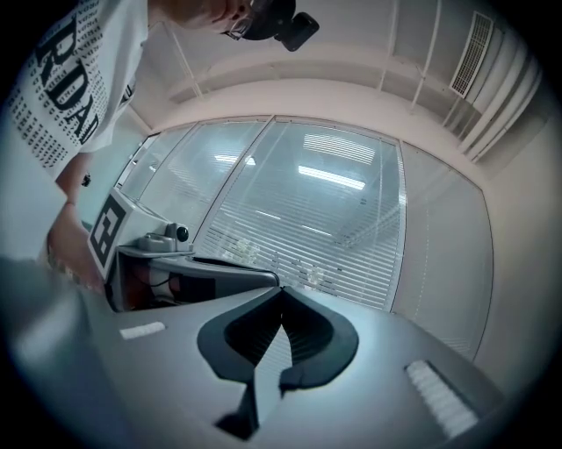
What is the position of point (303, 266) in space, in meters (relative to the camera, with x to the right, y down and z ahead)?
(0.094, 0.195, 0.566)

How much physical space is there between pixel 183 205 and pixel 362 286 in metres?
1.16

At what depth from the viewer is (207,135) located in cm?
104.6

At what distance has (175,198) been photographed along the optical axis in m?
0.84

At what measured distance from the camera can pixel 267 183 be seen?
73.4 cm

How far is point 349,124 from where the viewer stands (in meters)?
0.80

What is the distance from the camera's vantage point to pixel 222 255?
0.63 m

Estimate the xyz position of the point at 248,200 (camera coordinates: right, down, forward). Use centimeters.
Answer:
(-18.3, -12.2, 71.7)

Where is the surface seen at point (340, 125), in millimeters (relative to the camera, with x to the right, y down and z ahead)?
(438, -728, 822)

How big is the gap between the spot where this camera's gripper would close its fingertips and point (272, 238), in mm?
520

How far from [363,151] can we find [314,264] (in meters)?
0.78

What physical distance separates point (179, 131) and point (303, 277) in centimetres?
214.6

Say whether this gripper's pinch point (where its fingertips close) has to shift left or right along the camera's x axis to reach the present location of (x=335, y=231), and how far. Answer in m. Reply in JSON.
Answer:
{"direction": "right", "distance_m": 0.259}

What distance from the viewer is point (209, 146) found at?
964 millimetres

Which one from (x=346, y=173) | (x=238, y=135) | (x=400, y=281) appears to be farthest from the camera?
(x=238, y=135)

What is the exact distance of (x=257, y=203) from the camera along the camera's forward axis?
2.302 feet

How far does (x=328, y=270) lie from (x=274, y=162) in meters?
0.68

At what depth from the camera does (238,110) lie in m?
1.12

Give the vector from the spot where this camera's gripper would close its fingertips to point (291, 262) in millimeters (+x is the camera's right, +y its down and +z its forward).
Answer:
(47, 128, 472)

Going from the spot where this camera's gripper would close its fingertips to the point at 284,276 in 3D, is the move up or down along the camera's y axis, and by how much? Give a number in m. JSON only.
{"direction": "down", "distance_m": 0.189}

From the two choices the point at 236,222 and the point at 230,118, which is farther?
the point at 230,118

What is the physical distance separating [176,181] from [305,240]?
3.587ft

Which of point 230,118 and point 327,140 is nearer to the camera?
point 327,140

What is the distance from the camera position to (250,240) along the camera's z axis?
2.099 ft

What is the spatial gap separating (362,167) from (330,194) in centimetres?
29.4

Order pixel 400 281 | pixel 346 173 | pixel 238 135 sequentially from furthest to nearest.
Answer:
pixel 238 135, pixel 346 173, pixel 400 281

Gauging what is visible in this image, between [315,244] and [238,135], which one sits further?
[238,135]
